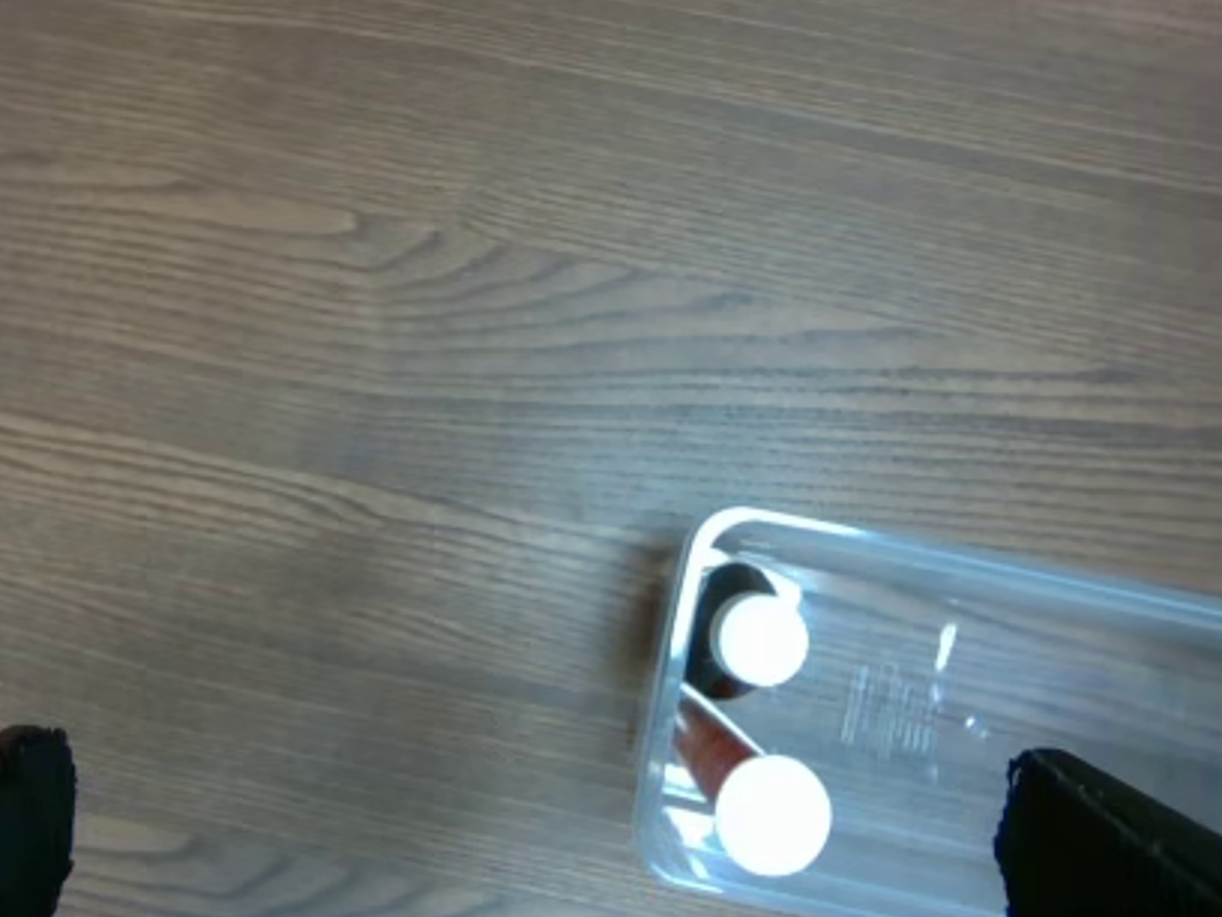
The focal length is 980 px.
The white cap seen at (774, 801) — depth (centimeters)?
28.7 centimeters
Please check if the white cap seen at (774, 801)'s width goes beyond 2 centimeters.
Yes
